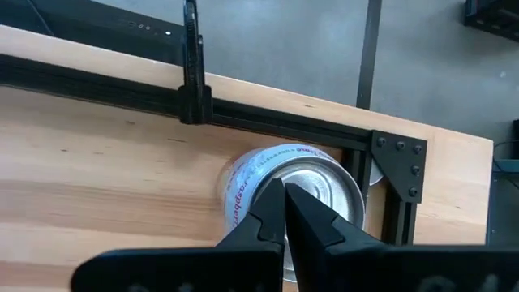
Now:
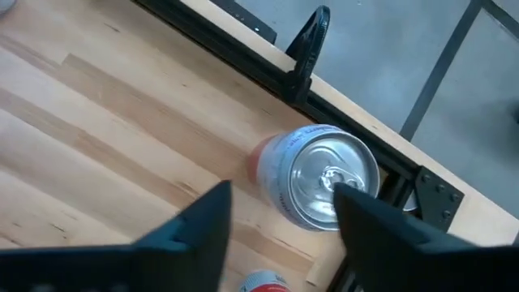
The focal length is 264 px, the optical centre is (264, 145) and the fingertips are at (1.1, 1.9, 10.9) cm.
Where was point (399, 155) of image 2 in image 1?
[344, 128]
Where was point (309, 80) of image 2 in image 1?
[206, 89]
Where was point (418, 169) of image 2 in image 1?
[370, 135]
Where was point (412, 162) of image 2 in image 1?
[361, 130]
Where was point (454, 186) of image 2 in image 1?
[413, 136]
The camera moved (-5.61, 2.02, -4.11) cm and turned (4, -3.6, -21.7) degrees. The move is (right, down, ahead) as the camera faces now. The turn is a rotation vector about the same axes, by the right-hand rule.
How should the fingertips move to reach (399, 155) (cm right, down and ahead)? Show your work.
In image 1: (344, 128)
Lens distortion: small
With the camera's turn undone = (344, 128) rotated by (-4, 3.6, 21.7) degrees = (359, 181)
Shift in x = 359 - 399 = -40 px
Pixels from centre = 359 - 264 = 95 px
Depth = (focal length * move right - pixels from centre * move ahead) / shift = (264 * (-5.61) - 95 * (-4.11)) / (-40) = (-1481.04 - (-390.45)) / (-40) = -1090.59 / (-40) = 27.3 cm
Right of the camera = (x - centre x) * depth / focal length = (399 - 264) * 27.3 / 264 = 14.0 cm
Down from the camera = (y - centre y) * depth / focal length = (155 - 145) * 27.3 / 264 = 1.0 cm
Offset = (right, down, depth) - fingertips = (14.0, 1.0, 27.3) - (1.1, 1.9, 10.9) = (12.9, -0.9, 16.4) cm
Is that point where the fingertips would close? no
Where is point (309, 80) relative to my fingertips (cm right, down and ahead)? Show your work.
In image 1: (206, 89)
Lens distortion: small
With the camera's turn undone = (206, 89) rotated by (-4, 3.6, 21.7) degrees = (244, 94)
Shift in x = 244 - 309 = -65 px
Pixels from centre = 244 - 264 = -20 px
Depth = (focal length * move right - pixels from centre * move ahead) / shift = (264 * (-5.61) - (-20) * (-4.11)) / (-65) = (-1481.04 - 82.2) / (-65) = -1563.24 / (-65) = 24.0 cm
Right of the camera = (x - centre x) * depth / focal length = (309 - 264) * 24.0 / 264 = 4.1 cm
Down from the camera = (y - centre y) * depth / focal length = (80 - 145) * 24.0 / 264 = -5.9 cm
Offset = (right, down, depth) - fingertips = (4.1, -5.9, 24.0) - (1.1, 1.9, 10.9) = (3.0, -7.8, 13.1) cm
Is that point where the fingertips would close? no
